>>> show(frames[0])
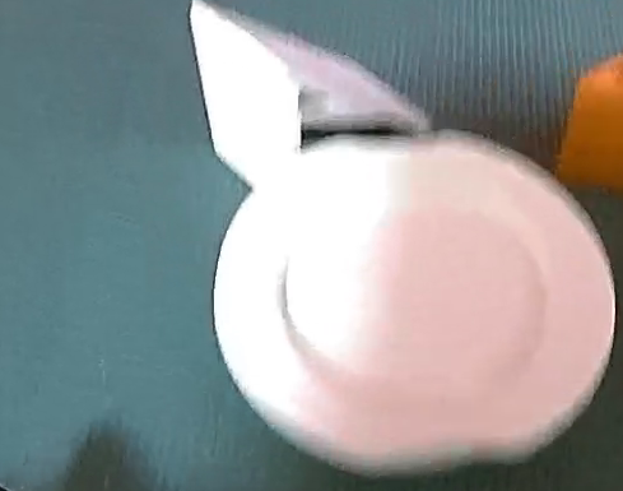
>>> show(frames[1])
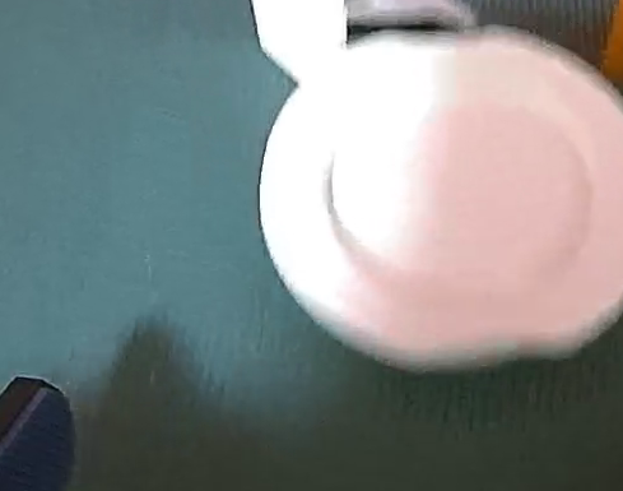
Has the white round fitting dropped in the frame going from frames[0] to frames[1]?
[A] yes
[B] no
[B]
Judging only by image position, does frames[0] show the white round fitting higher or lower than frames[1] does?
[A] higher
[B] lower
[B]
